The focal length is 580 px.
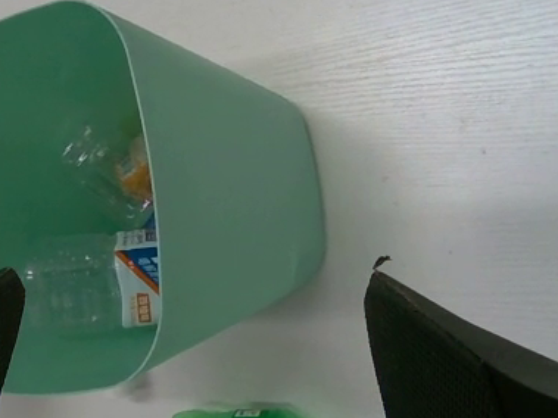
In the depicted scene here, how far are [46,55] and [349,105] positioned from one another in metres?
0.25

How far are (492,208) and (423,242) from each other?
0.06 m

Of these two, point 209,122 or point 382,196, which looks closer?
point 209,122

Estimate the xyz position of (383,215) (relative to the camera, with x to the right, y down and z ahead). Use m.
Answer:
(0.084, 0.005, 0.482)

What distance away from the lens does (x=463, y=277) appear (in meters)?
0.46

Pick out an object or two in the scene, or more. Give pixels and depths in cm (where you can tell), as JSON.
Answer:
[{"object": "blue-labelled bottle", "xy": [131, 274]}, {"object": "orange bottle", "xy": [136, 168], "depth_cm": 49.0}]

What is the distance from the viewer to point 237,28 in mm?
533

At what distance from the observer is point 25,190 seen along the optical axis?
1.407 feet

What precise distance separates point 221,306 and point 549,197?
0.26m

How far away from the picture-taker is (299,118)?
49.4 cm

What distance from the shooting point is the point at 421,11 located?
0.47 meters

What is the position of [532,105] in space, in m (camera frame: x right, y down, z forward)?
(0.181, -0.075, 0.436)

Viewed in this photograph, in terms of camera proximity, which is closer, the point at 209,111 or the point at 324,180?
the point at 209,111

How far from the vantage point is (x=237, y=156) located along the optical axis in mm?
343

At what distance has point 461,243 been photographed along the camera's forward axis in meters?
0.46

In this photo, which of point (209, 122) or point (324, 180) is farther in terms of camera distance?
point (324, 180)

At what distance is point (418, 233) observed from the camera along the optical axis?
471mm

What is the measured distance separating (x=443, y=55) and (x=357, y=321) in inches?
8.83
